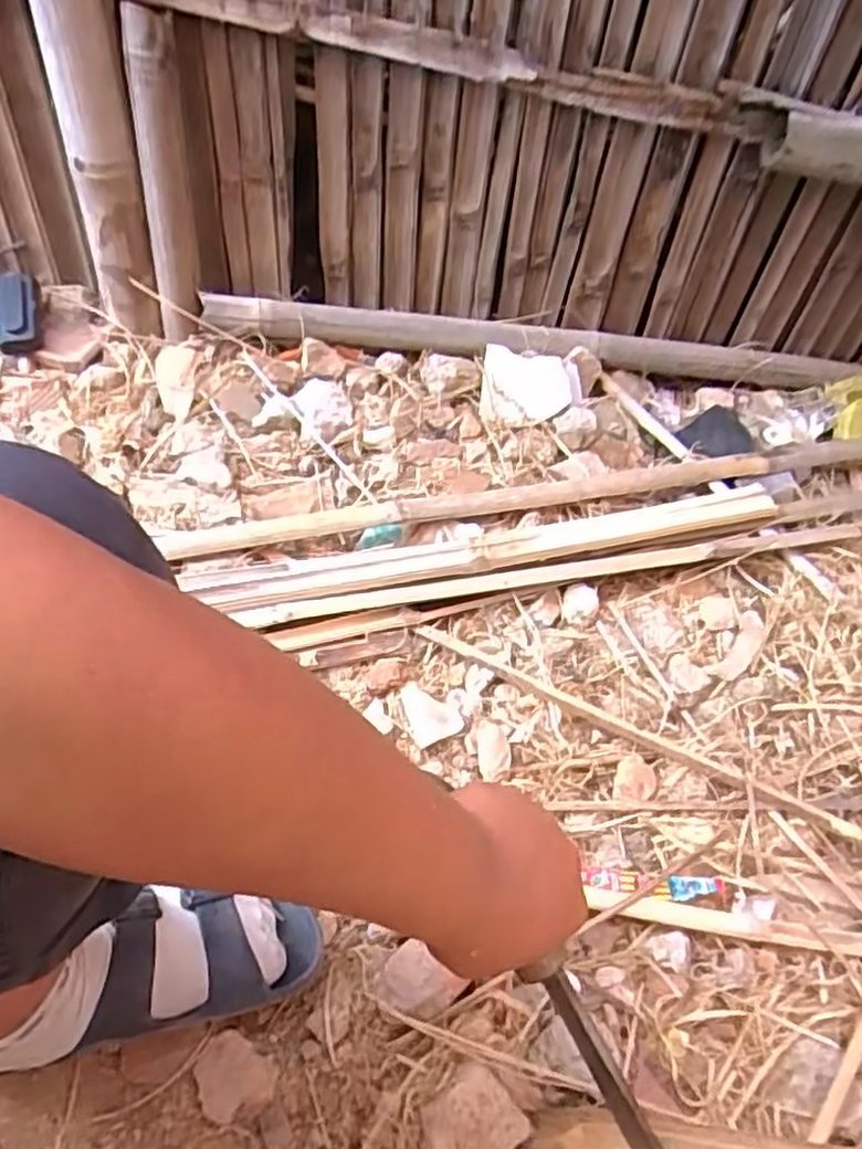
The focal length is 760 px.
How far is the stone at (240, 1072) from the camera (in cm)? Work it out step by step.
Opposite edges: (230, 1029), (230, 1124)
True size: about 6.6 cm
Size in pixels = 1124 - 1029 = 95 px
Depth = focal length * true size / size in pixels = 760 * 6.6 / 95 = 52.8 cm
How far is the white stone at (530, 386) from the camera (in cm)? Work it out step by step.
Opposite edges: (480, 391), (581, 392)
True size: about 12.5 cm
Size in pixels = sqrt((581 - 480)^2 + (392 - 391)^2) = 101 px
Depth = focal length * true size / size in pixels = 760 * 12.5 / 101 = 94.1 cm
